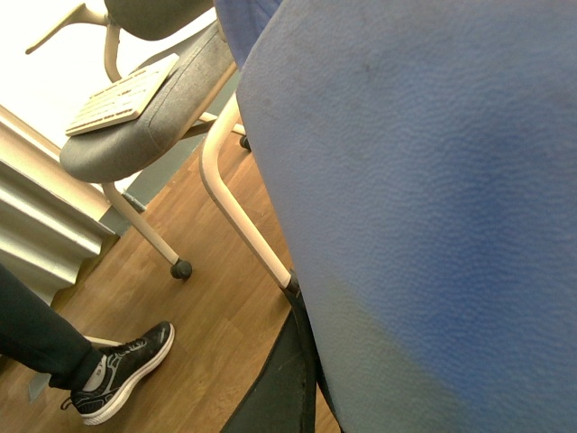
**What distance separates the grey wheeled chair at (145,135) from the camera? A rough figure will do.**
about 22 inches

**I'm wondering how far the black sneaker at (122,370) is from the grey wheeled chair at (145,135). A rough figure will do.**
about 23 inches

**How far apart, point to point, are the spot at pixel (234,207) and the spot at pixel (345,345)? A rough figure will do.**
about 23 inches

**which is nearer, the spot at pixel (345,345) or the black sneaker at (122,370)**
the spot at pixel (345,345)

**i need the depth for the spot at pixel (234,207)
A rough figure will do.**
about 25 inches

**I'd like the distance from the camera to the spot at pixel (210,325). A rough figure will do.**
about 35 inches

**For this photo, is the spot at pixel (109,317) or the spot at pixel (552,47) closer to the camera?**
the spot at pixel (552,47)

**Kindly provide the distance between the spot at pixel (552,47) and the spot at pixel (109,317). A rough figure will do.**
about 51 inches

